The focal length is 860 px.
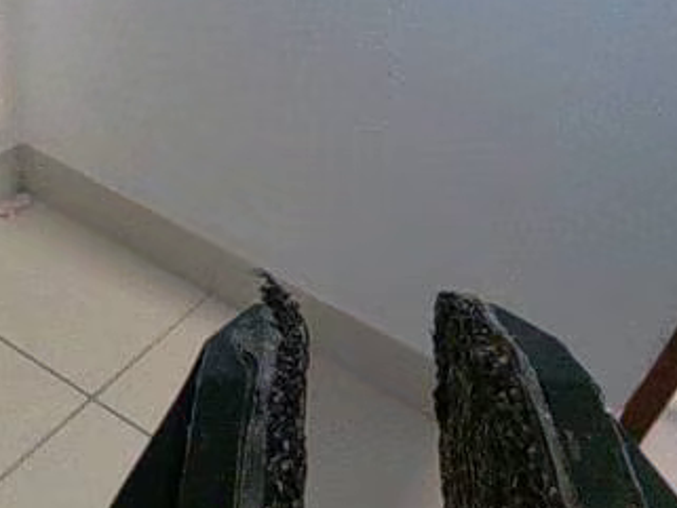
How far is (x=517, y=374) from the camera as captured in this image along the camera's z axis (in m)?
0.086

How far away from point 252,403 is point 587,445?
31 mm

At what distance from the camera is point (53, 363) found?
1.042 meters

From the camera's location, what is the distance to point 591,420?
0.265 feet

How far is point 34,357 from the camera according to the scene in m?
1.041

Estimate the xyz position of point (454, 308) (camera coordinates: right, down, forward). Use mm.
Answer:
(15, 7, 111)

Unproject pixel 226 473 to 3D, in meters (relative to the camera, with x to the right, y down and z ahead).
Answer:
(-0.010, 0.019, 0.075)

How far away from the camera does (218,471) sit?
7.5 cm

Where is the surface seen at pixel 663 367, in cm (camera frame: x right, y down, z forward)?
(37.5, 13.1, 100.7)

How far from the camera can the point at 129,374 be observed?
1052 millimetres

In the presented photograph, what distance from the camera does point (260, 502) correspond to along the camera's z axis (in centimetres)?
7.3

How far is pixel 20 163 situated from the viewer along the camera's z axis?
1222 millimetres

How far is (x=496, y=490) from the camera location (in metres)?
0.082
